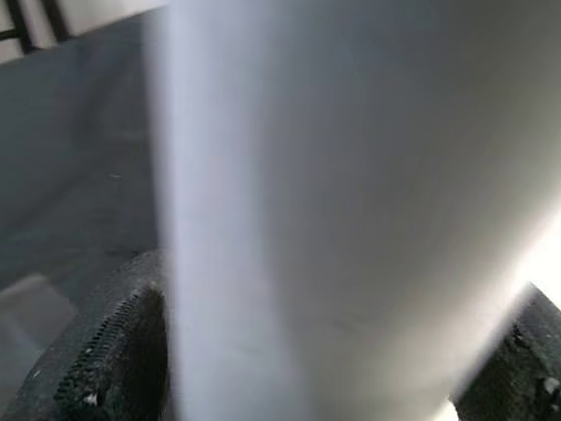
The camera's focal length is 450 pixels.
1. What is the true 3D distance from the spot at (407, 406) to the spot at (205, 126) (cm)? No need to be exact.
5
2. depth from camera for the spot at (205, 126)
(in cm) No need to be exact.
6
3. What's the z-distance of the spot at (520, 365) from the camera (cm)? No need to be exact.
7
